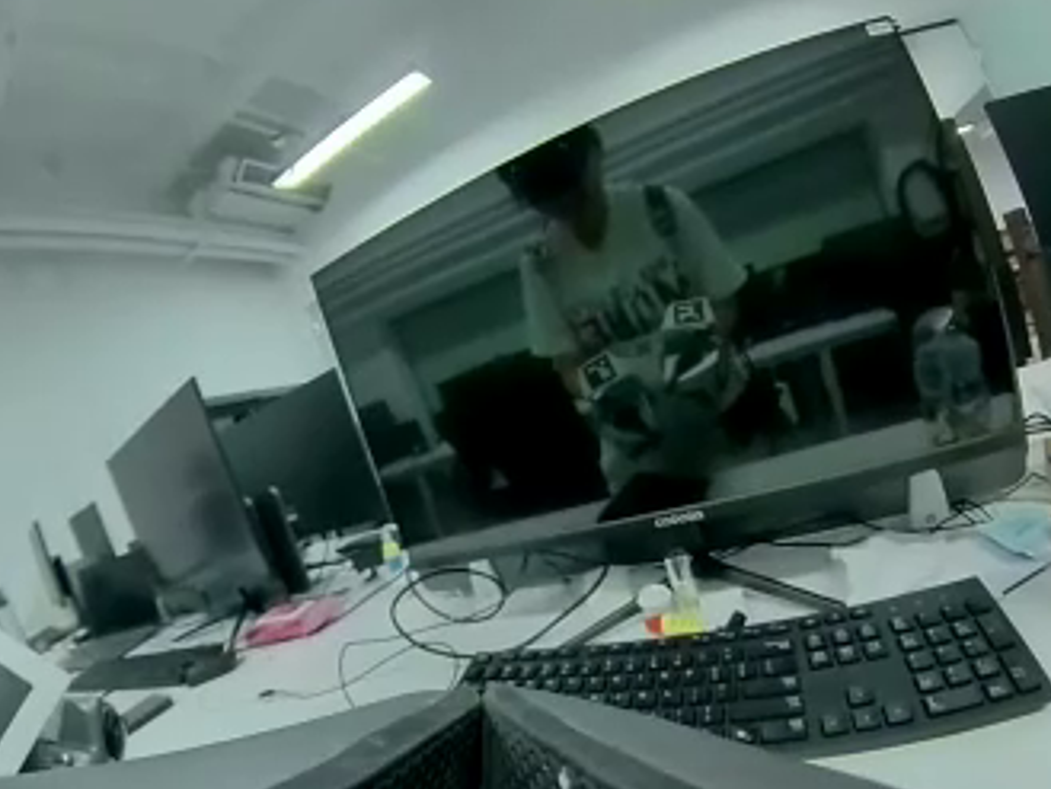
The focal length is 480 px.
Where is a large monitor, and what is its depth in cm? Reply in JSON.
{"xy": [726, 308], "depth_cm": 34.8}
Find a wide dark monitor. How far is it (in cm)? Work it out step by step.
Pixel: (301, 445)
Edges: (276, 398), (325, 533)
Size in the image = √((325 − 276)² + (533 − 398)²) = 144 px
True size ≈ 35.8 cm
Depth = focal length × true size ÷ size in the image = 480 × 35.8 ÷ 144 = 119.3 cm
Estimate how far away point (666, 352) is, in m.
0.377
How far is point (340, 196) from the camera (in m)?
3.383
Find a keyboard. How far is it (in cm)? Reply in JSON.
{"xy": [912, 656], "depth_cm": 22.8}
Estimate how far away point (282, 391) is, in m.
3.694
